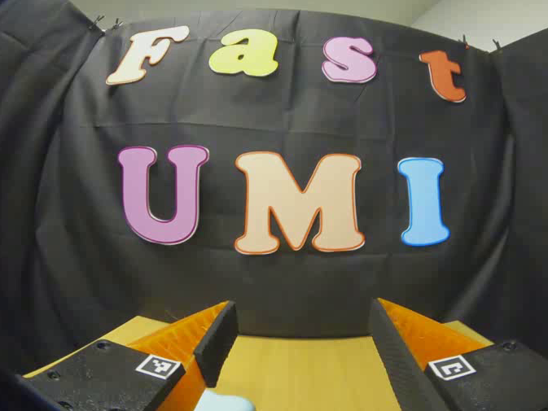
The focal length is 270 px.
What's the distance to the wooden table located at [308, 382] from the camera position? Roughly is fine.
445 millimetres
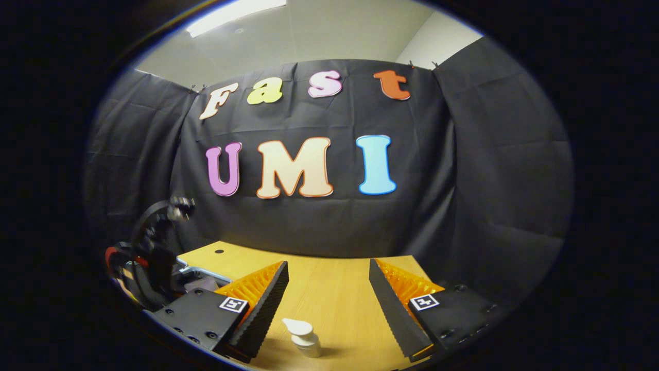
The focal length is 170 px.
What's the distance to pixel [253, 151] from the camera position? Roughly is fine.
786 millimetres
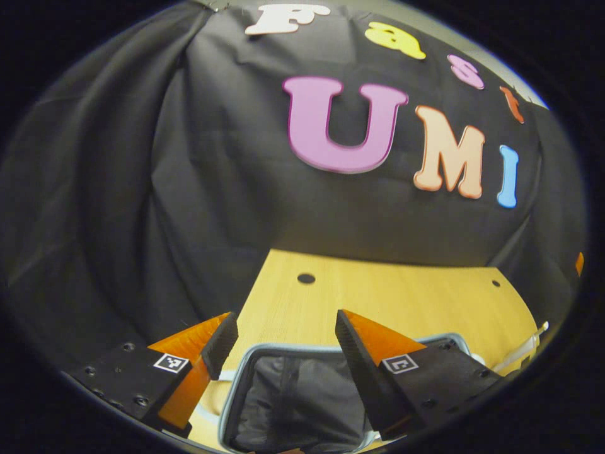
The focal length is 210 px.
What's the distance to the light wooden desk located at [388, 296] from the camera position? Roughly is fine.
502 millimetres
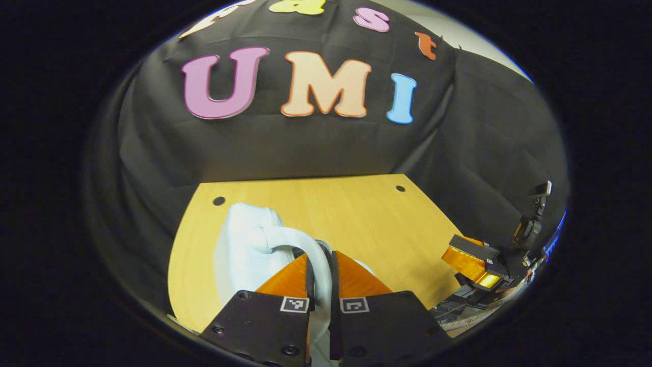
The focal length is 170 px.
What's the distance to pixel [425, 202] from the camera position? Roughly is fine.
685 millimetres
